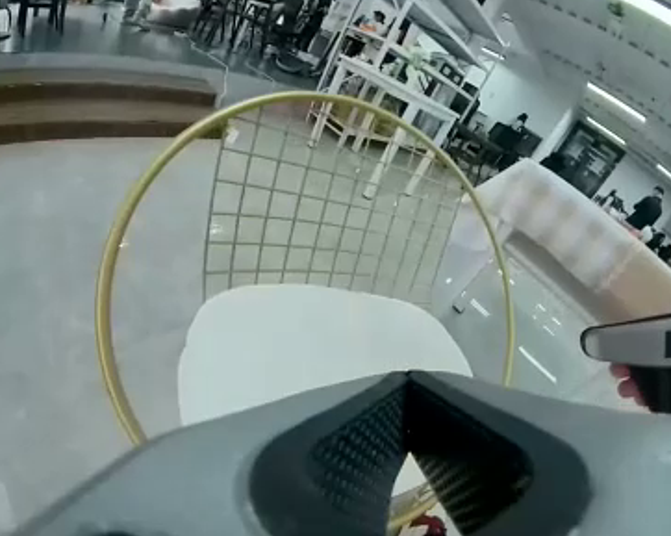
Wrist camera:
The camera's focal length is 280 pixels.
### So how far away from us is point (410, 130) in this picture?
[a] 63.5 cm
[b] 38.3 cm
b

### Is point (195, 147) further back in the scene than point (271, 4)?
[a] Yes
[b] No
b

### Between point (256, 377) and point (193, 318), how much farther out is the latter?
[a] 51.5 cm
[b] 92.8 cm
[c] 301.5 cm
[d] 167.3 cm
a

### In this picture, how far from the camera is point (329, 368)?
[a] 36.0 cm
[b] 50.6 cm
a

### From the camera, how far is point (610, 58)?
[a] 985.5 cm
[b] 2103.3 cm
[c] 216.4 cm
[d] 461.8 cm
c

